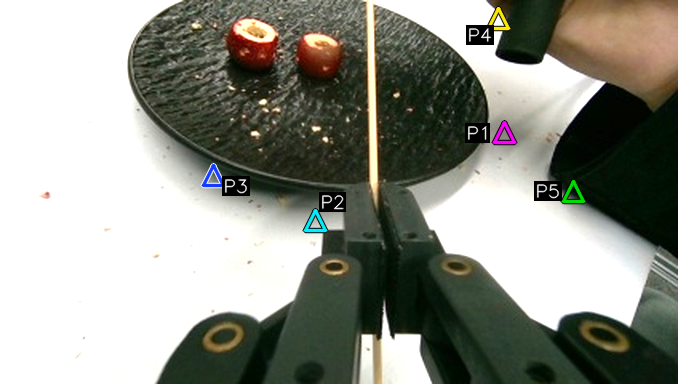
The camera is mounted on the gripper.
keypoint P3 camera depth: 167 millimetres
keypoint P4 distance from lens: 376 millimetres
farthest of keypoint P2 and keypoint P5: keypoint P5
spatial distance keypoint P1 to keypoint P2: 154 millimetres
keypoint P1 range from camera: 236 millimetres
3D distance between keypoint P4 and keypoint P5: 257 millimetres
